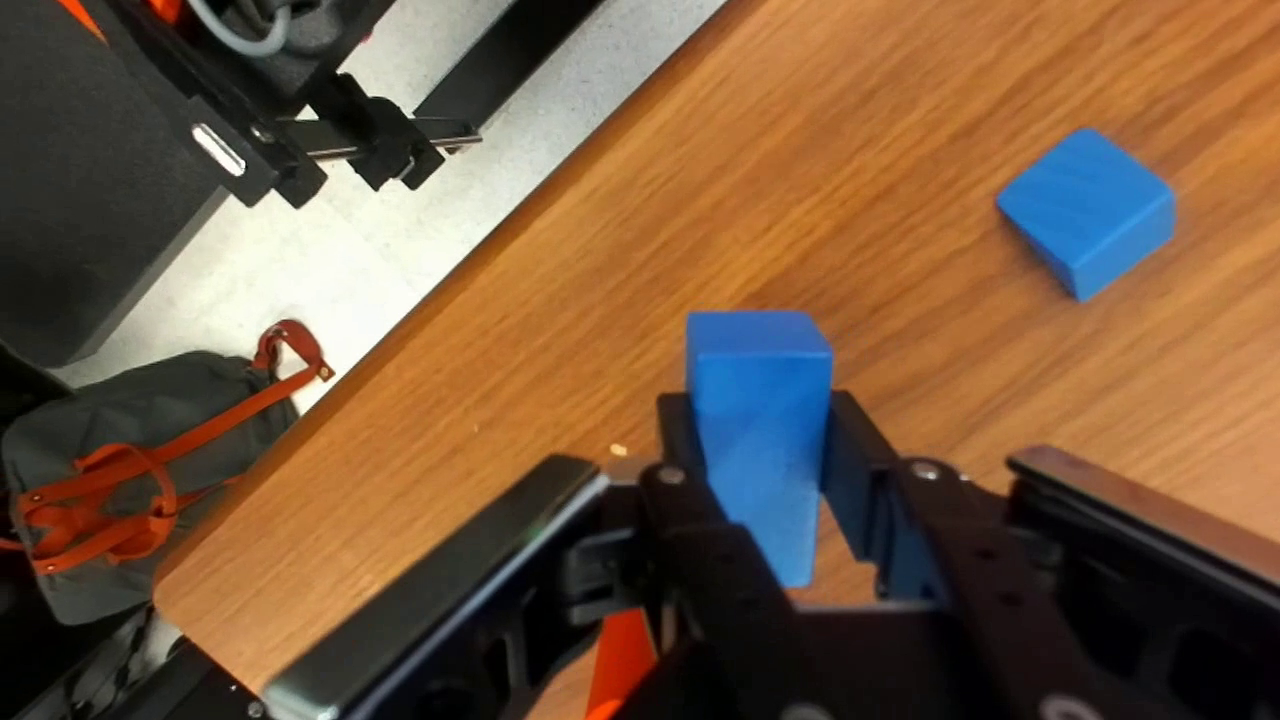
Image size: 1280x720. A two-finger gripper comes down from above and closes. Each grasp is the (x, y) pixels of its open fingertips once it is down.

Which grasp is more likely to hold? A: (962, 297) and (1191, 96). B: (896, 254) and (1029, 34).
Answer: A

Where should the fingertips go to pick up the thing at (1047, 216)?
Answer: [[994, 274], [1172, 150]]

